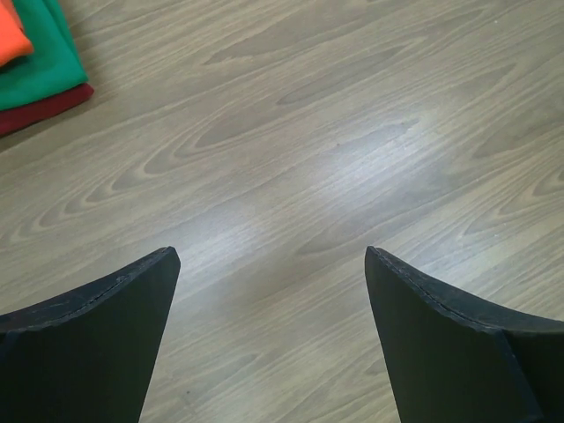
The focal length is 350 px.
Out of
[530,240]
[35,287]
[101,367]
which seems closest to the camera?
[101,367]

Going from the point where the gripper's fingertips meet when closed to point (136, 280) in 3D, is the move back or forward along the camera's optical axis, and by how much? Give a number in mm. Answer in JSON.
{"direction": "back", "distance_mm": 39}

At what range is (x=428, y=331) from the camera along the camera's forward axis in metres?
0.087

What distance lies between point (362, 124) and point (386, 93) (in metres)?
0.045

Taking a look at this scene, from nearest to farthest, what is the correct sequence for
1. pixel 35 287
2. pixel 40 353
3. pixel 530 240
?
pixel 40 353, pixel 35 287, pixel 530 240

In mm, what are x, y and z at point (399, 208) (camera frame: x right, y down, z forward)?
(119, -8, 357)

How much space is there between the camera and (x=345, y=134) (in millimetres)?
362

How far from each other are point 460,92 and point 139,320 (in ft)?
1.295

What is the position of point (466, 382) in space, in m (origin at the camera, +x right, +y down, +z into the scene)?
(0.037, 0.034, 0.070)

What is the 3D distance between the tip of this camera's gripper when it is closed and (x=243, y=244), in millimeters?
197

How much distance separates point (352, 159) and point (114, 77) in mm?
261

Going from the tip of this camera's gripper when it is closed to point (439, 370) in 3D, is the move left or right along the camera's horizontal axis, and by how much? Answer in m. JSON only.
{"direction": "right", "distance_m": 0.043}

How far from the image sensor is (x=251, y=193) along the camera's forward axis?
34.9cm

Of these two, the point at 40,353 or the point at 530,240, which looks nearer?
the point at 40,353

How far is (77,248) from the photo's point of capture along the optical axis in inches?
13.13

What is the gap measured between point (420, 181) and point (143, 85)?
1.004 ft

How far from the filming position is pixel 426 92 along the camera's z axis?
37.2 centimetres

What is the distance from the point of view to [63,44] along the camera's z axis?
29.5cm

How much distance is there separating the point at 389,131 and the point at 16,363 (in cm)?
36.2

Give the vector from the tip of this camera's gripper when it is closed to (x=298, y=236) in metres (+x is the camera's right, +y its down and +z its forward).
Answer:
(0.020, 0.004, 0.198)

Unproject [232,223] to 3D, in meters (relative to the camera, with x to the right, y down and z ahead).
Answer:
(-0.052, 0.007, 0.345)

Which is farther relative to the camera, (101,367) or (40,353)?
(101,367)

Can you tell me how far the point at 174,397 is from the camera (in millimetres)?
324

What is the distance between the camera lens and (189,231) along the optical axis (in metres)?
0.342

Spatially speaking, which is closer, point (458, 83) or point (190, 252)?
point (190, 252)

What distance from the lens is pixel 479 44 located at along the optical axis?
383 mm

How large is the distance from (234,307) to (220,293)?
19 millimetres
